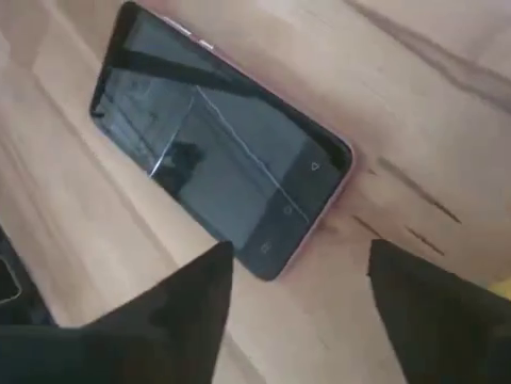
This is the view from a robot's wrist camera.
Along the gripper's pointing direction, how far is the fingertip plane from the phone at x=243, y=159 (cm)? Answer in a sentence. In the gripper's forward direction, the gap from the tips to the phone measures 5.3 cm.
I need to point straight at the phone. How much left/right, how much up/down (cm)? Answer in a sentence. For a straight-on approach to the phone, shift the end effector 2.2 cm to the left and 1.6 cm up.
